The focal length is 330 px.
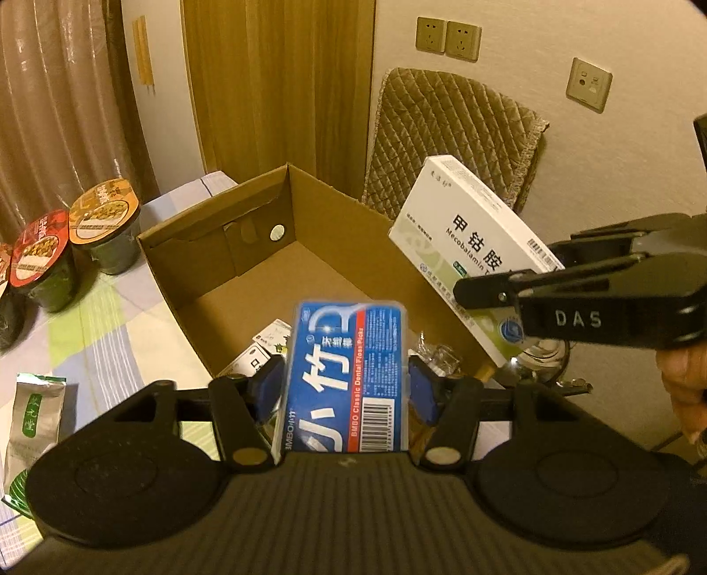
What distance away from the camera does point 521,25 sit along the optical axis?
0.415m

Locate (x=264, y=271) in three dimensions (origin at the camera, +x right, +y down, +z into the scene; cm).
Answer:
(-11.6, -1.8, 43.3)

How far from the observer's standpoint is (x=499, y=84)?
530mm

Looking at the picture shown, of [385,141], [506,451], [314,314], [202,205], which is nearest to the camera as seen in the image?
[506,451]

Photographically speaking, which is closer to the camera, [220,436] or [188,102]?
[220,436]

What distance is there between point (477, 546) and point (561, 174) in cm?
70.0

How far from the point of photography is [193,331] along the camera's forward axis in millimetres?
364

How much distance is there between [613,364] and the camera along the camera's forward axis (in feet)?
1.998

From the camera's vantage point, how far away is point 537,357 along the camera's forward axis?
522 mm

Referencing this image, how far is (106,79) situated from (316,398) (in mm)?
1422

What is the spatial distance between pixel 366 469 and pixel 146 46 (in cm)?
100.7

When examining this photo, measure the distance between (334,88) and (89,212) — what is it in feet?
2.006

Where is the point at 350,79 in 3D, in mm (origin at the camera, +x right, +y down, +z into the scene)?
(-1, -518, 720)

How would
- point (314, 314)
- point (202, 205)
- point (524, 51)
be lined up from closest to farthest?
point (314, 314) → point (202, 205) → point (524, 51)

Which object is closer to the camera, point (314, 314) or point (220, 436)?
point (220, 436)

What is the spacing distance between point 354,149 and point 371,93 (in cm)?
17.2

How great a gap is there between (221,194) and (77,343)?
0.987ft

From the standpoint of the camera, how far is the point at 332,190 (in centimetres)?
34.6

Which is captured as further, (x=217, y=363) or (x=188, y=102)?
(x=188, y=102)

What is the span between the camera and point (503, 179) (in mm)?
589

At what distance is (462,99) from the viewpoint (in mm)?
571

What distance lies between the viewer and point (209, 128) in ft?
1.845

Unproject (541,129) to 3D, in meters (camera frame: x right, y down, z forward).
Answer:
(0.354, -0.286, 0.485)
